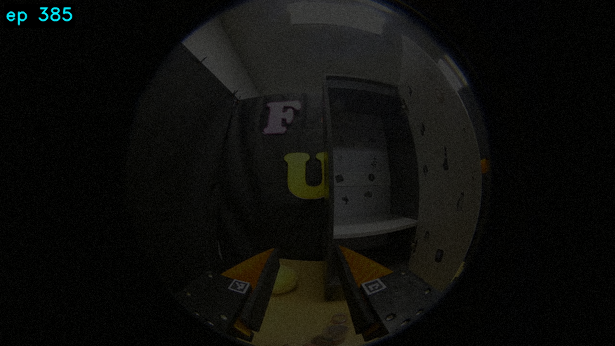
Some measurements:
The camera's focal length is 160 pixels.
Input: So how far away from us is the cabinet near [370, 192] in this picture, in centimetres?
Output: 69.7
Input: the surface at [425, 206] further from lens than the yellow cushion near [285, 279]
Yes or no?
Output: No.
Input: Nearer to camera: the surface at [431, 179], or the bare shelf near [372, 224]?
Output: surface at [431, 179]
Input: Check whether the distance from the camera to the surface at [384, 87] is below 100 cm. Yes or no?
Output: Yes.
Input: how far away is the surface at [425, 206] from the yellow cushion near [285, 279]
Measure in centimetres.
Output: 60.9
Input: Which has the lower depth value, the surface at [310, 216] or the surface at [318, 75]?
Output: surface at [310, 216]
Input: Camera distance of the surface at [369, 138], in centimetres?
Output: 73.8
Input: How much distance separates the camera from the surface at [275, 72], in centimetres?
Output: 205.6
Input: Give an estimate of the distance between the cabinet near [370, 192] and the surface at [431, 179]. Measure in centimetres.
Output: 34.4
